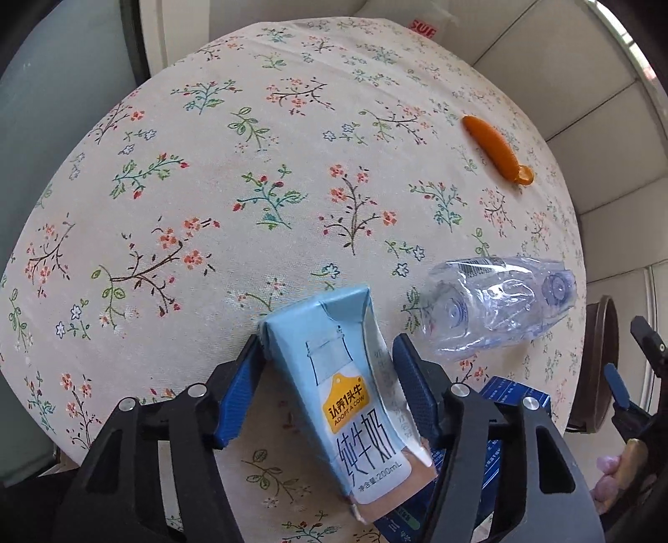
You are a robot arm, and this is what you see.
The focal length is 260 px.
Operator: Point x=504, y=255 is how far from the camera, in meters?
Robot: 0.192m.
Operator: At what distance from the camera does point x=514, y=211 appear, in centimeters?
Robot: 21.3cm.
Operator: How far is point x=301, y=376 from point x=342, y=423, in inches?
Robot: 1.1in.
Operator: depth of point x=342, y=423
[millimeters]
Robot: 95mm.
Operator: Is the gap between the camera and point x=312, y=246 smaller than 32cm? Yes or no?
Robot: Yes.
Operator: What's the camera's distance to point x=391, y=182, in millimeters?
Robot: 168mm.
